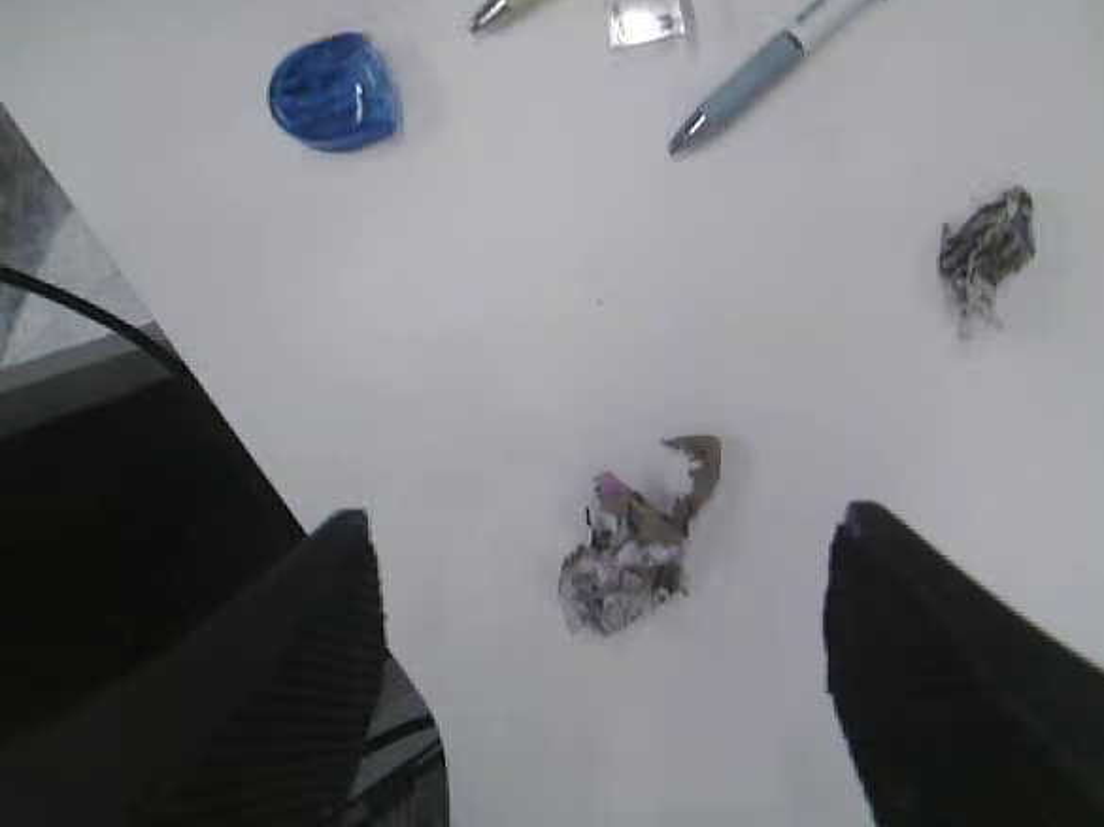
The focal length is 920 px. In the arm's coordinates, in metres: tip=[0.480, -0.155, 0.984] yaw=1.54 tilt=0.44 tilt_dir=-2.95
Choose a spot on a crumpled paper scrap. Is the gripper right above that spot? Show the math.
Crumpled paper scrap: at (640, 546)
Going straight down, the gripper lands at: (647, 411)
Offset right in the image ≈ -0.003 m
Offset up in the image ≈ -0.042 m
Image right, in the arm's axes = (cos(yaw), sin(yaw)) = (cos(1.54), sin(1.54)) = (0.031, 1.000)
Image up, in the arm's axes = (-sin(yaw), cos(yaw)) = (-1.000, 0.031)
Move = offset right · image right + offset up · image up = -0.003 · (0.031, 1.000) + (-0.042) · (-1.000, 0.031) = (0.042, -0.004) m
Target = tip + move = (0.480, -0.155) + (0.042, -0.004) = (0.522, -0.159) m
Length of the move = √(0.042² + (-0.004)²) = 0.042 m
Lined up (within 0.02 m)? 0.042 ≥ 0.02, so no
